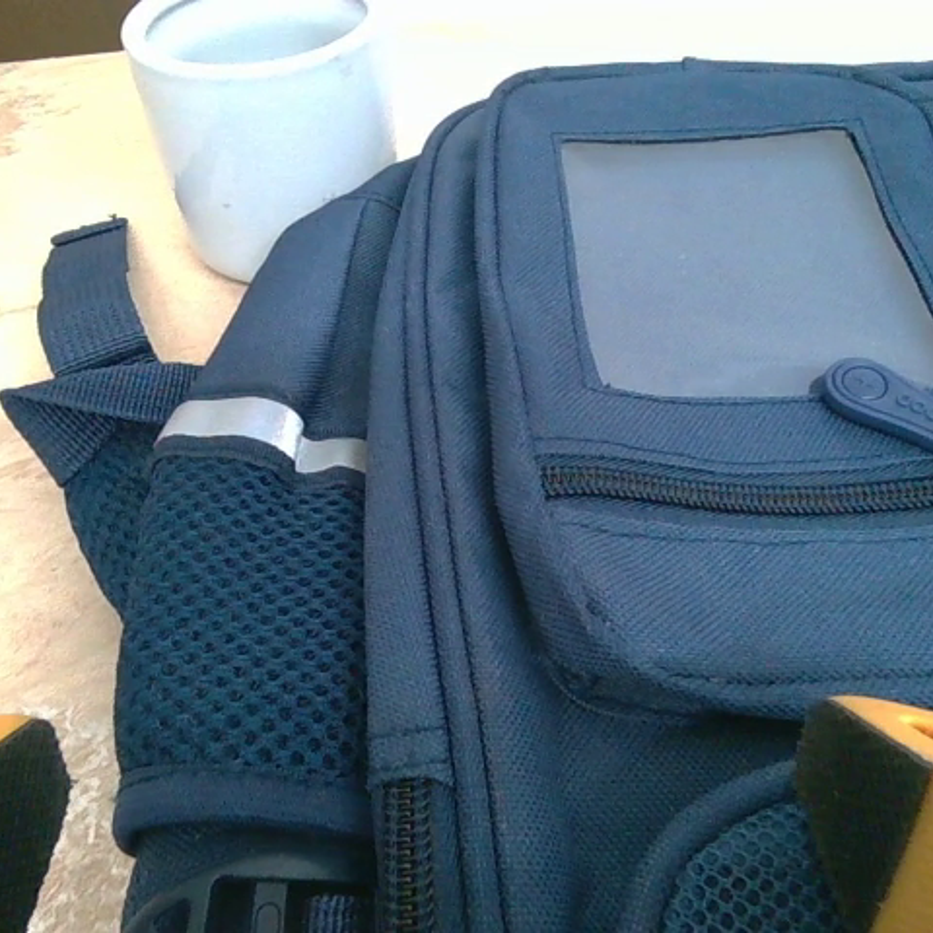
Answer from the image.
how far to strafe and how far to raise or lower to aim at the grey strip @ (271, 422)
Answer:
The horizontal and vertical correction to target the grey strip @ (271, 422) is 3.3 centimeters to the left and 1.1 centimeters up.
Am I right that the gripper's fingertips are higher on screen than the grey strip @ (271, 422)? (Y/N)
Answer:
N.
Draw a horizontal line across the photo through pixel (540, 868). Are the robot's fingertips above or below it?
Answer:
In the photo, the robot's fingertips are above pixel (540, 868).
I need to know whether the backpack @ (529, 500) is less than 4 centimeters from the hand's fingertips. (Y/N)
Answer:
N
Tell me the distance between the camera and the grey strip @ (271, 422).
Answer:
The camera sees the grey strip @ (271, 422) at a depth of 15.7 centimeters.
